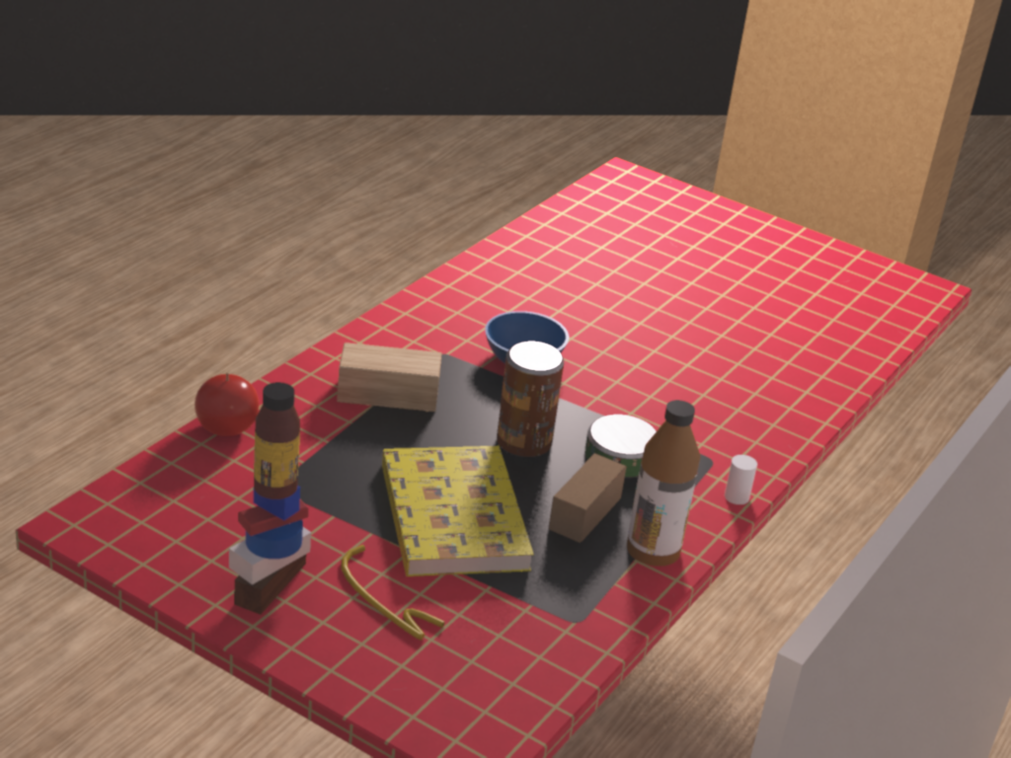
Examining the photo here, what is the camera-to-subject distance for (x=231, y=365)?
354.7 cm

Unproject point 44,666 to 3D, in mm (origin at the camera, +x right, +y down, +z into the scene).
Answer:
(-760, 475, 2739)

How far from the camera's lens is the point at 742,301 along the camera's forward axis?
2.284 m

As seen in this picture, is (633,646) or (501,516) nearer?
(633,646)

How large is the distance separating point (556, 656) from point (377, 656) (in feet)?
0.580

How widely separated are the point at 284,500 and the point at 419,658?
7.97 inches

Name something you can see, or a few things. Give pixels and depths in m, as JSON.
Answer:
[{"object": "bottle", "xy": [276, 443], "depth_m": 1.571}, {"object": "can", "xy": [529, 399], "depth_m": 1.872}]

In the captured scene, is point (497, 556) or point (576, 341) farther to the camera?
point (576, 341)

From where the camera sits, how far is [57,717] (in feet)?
8.689

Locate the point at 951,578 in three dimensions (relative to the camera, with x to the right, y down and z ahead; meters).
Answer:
(0.441, 0.198, 1.643)

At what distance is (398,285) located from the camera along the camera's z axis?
3.904m

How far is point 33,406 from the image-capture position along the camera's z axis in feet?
10.987

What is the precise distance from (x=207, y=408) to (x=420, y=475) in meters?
0.251

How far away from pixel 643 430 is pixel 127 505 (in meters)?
0.590

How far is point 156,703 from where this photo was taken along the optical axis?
2696 millimetres

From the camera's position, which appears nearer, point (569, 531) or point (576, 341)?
point (569, 531)

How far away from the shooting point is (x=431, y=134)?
15.163 feet

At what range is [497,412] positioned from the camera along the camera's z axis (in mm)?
1995
